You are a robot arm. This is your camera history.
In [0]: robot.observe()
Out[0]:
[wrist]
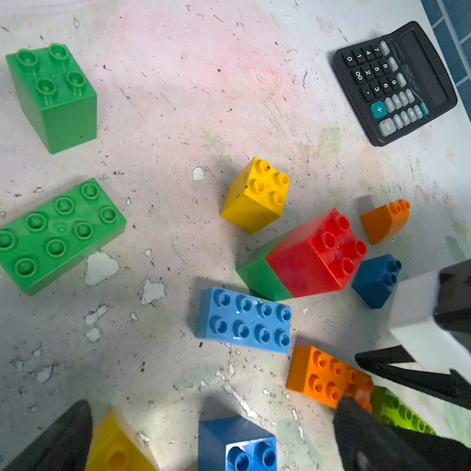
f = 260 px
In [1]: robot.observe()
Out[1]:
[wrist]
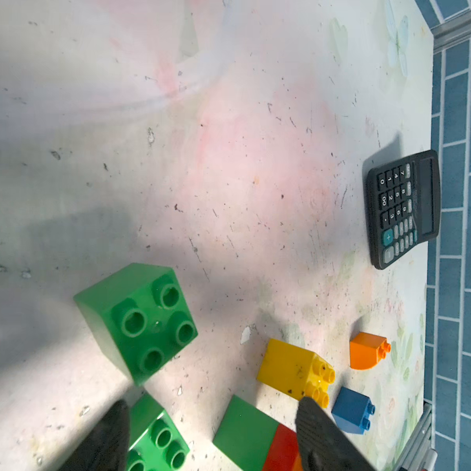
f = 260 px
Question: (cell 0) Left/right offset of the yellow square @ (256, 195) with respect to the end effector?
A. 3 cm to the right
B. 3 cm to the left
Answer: A

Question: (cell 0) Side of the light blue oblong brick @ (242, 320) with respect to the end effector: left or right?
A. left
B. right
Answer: B

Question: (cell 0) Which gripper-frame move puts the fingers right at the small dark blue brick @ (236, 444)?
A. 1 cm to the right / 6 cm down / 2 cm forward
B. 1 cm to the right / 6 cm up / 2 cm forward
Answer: A

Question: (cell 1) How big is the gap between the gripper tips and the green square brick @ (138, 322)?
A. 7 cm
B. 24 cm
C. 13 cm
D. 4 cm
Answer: D

